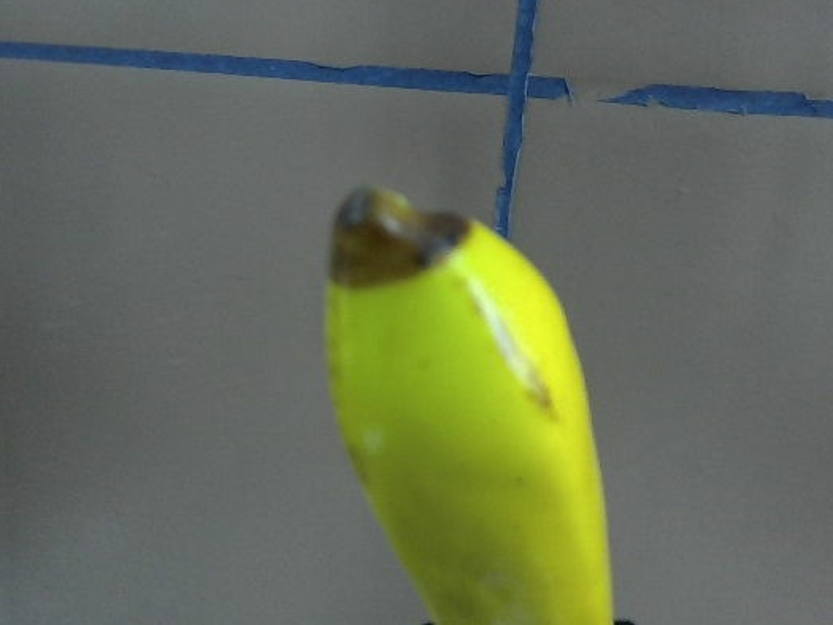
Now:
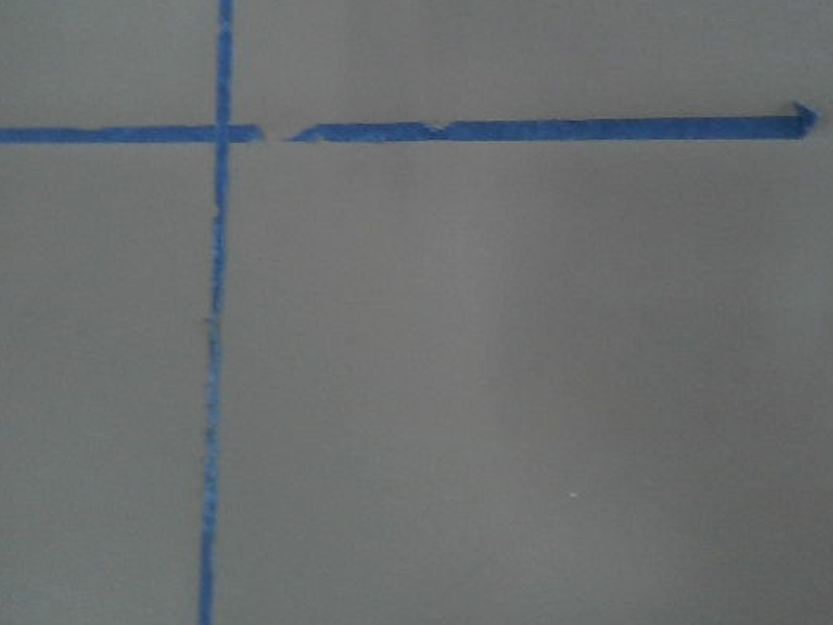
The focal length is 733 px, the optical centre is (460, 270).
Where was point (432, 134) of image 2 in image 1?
[814, 108]
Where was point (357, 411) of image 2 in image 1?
[669, 432]
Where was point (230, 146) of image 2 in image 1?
[529, 100]
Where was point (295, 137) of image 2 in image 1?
[620, 98]
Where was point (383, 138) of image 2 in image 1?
[743, 109]
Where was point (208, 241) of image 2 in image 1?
[487, 215]
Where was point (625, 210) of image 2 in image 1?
out of view
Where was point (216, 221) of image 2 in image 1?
[500, 191]
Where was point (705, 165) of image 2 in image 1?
out of view
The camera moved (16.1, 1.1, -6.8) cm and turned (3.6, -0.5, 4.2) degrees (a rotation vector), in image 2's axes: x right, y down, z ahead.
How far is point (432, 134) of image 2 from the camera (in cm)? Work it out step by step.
Same point in image 1: (814, 108)
Lens distortion: small
With the camera's turn undone = (814, 108) rotated by (-3.6, 0.5, -4.2) degrees = (806, 130)
Parallax in x = 806 - 432 = 374 px
Pixels from centre = 806 - 460 = 346 px
Depth = (focal length × move right - pixels from centre × move ahead) / parallax = (733 × 16.1 - 346 × (-6.8)) / 374 = (11801.3 - (-2352.8)) / 374 = 14154.1 / 374 = 37.8 cm
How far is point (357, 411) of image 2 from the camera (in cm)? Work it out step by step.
Same point in image 1: (669, 432)
Lens distortion: small
With the camera's turn undone = (669, 432) rotated by (-3.6, 0.5, -4.2) degrees = (692, 465)
Parallax in x = 692 - 357 = 335 px
Pixels from centre = 692 - 460 = 232 px
Depth = (focal length × move right - pixels from centre × move ahead) / parallax = (733 × 16.1 - 232 × (-6.8)) / 335 = (11801.3 - (-1577.6)) / 335 = 13378.9 / 335 = 39.9 cm
